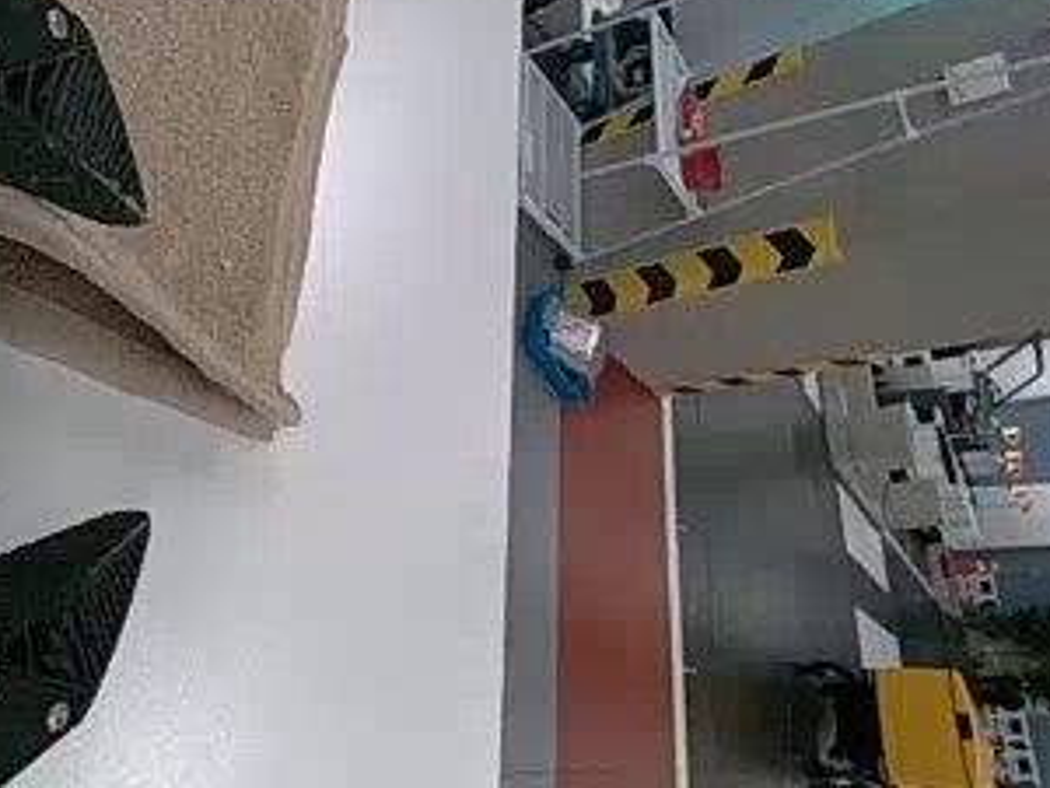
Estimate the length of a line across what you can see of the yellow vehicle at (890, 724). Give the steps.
Real span ≈ 76.6 cm
Edges: (817, 724), (981, 724)
Apparent span = 981 - 817 = 164 px
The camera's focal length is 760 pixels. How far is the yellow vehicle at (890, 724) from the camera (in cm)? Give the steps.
Depth = focal length × real span / apparent span = 760 × 76.6 / 164 = 355.0 cm
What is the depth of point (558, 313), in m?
2.199
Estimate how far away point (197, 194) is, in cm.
27.9
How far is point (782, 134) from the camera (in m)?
2.173
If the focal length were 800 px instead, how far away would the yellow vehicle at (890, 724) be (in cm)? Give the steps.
Depth = focal length × real span / apparent span = 800 × 76.6 / 164 = 373.7 cm
